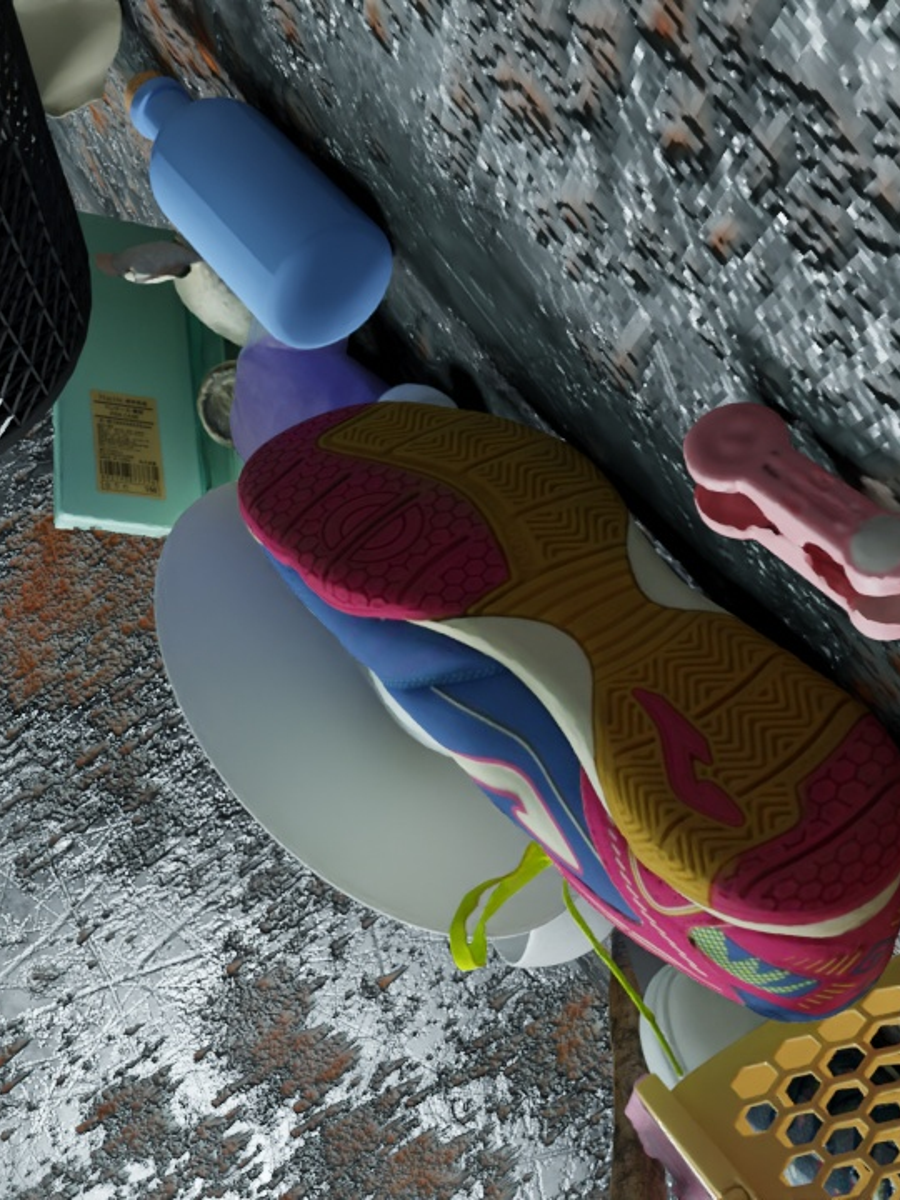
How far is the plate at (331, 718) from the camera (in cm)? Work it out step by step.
Endpoints: (176, 522), (533, 948)
Physical span ~ 23.1 cm
Apparent span = sqrt((533 - 176)**2 + (948 - 522)**2) = 556 px
Focal length ~ 1530 px
Distance = focal length * physical span / apparent span = 1530 * 23.1 / 556 = 63.6 cm
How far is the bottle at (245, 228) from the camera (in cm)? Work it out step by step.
Endpoints: (137, 87), (367, 319)
Physical span ~ 11.0 cm
Apparent span = sqrt((367 - 137)**2 + (319 - 87)**2) = 327 px
Distance = focal length * physical span / apparent span = 1530 * 11.0 / 327 = 51.5 cm
